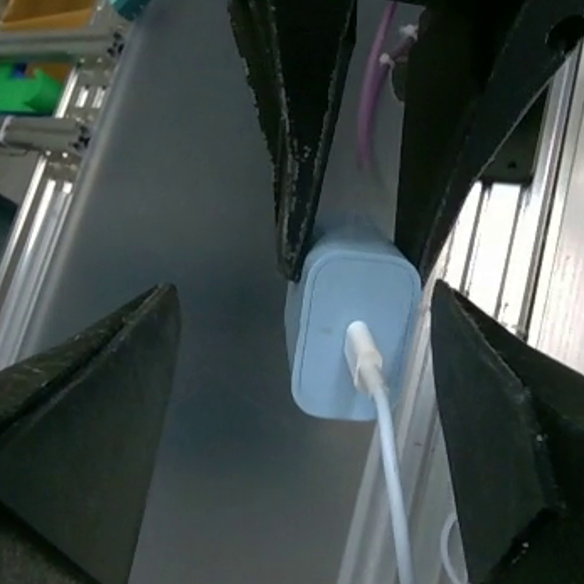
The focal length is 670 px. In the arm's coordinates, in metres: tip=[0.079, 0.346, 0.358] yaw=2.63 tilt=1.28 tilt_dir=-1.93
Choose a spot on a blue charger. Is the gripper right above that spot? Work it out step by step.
Blue charger: at (355, 276)
Spot straight below the gripper: (314, 302)
Gap right in the image ≈ 0.009 m
Gap up in the image ≈ 0.006 m
Image right, in the arm's axes = (cos(yaw), sin(yaw)) = (cos(2.63), sin(2.63)) = (-0.872, 0.490)
Image up, in the arm's axes = (-sin(yaw), cos(yaw)) = (-0.490, -0.872)
Move = gap right × image right + gap up × image up = 0.009 × (-0.872, 0.490) + 0.006 × (-0.490, -0.872) = (-0.011, -0.001) m
New position = tip + move = (0.079, 0.346) + (-0.011, -0.001) = (0.068, 0.345) m
Length of the move = √((-0.011)² + (-0.001)²) = 0.011 m
Lined up (within 0.02 m)? 0.011 < 0.02, so yes
